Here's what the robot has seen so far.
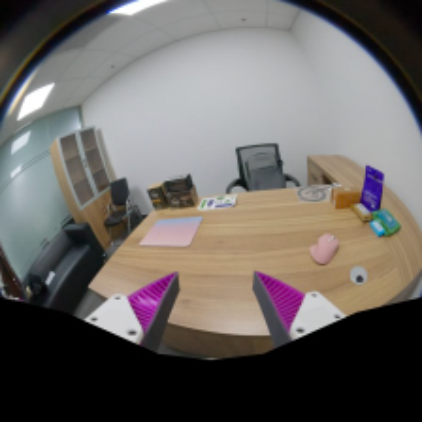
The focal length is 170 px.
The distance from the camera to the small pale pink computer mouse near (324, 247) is 15 in.
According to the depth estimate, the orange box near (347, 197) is 20 in from the camera.
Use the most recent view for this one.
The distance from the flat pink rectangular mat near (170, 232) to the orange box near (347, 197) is 32 in.
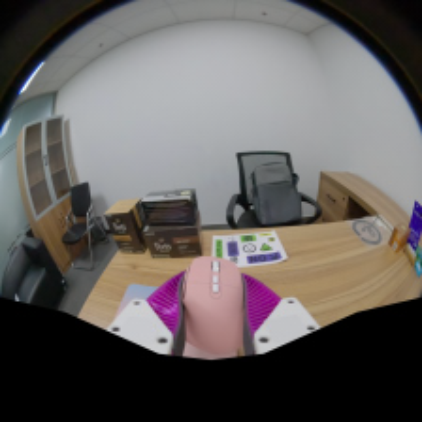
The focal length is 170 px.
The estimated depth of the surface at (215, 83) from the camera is 46 in.
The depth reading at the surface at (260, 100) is 48 in.
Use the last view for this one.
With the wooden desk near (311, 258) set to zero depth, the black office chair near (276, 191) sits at 25 in.
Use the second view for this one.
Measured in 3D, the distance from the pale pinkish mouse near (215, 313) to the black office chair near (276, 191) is 40 in.
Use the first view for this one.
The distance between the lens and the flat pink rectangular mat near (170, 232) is 28 in.
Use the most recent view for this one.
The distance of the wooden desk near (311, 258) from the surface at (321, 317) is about 7 in.
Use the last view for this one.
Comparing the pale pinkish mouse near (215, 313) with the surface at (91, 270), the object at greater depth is the surface at (91, 270).
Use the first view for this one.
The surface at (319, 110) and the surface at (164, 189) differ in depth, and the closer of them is the surface at (164, 189).
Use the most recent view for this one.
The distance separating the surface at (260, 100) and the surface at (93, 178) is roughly 82 in.
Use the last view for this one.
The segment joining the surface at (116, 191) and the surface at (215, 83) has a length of 63 in.
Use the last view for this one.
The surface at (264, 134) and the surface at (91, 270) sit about 88 in from each other.
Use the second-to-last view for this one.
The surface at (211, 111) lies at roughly 66 in from the camera.
